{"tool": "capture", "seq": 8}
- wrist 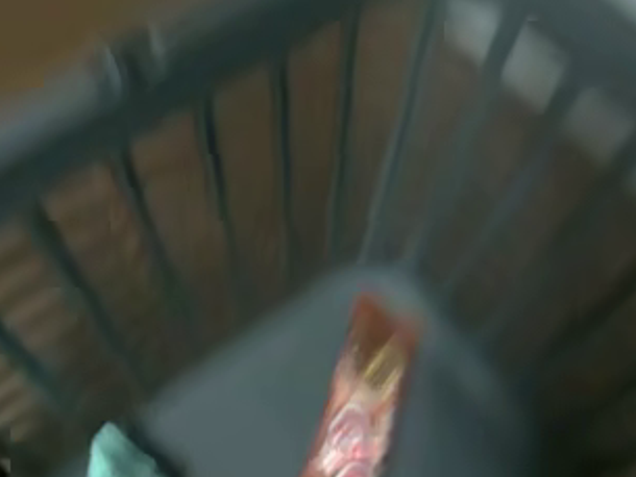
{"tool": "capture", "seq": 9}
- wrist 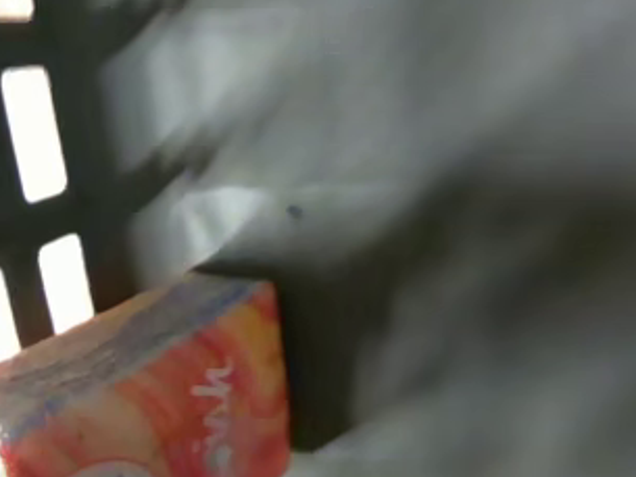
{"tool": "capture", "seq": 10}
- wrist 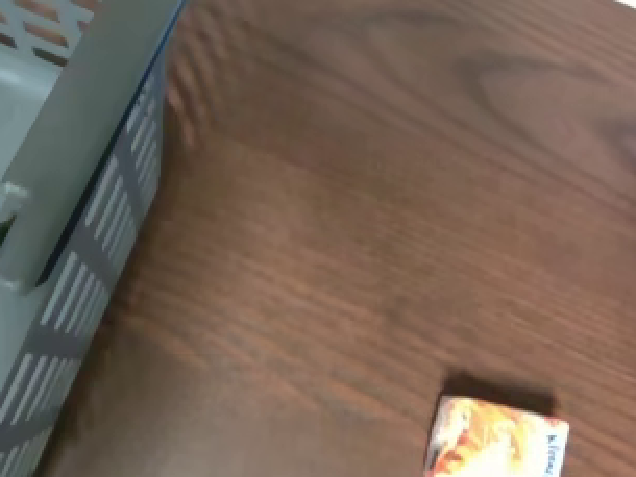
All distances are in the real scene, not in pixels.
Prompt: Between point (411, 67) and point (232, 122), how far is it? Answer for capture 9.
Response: About 4 centimetres

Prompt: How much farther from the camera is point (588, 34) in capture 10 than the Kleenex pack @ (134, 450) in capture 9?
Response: 38 centimetres

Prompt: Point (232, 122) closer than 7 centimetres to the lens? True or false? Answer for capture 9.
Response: False

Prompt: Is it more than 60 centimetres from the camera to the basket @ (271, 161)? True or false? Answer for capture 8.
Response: False

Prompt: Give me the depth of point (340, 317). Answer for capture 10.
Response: About 43 centimetres

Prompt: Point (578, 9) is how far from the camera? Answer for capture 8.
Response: About 25 centimetres

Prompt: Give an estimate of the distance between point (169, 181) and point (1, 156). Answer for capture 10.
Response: About 10 centimetres

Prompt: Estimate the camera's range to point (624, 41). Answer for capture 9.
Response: About 13 centimetres

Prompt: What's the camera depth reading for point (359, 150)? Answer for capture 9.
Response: About 15 centimetres

